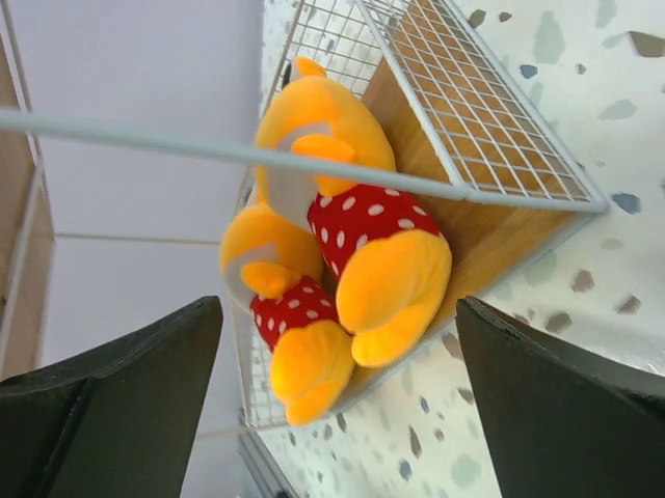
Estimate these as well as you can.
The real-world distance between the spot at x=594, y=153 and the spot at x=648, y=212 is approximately 3 cm.
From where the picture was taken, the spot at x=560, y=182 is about 17 cm away.
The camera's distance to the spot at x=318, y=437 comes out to 42 cm.
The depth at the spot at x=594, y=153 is 17 cm.
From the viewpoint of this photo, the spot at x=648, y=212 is 16 cm away.
